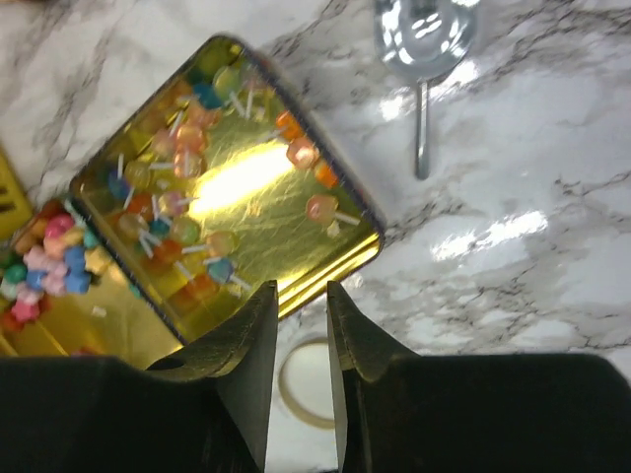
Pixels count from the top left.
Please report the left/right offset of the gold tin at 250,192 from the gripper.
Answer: left by 46 mm
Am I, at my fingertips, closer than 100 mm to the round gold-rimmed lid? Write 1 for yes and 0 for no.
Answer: 0
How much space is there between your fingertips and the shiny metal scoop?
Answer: 203 mm
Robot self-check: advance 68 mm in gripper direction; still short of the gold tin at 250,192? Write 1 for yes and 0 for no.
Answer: 1
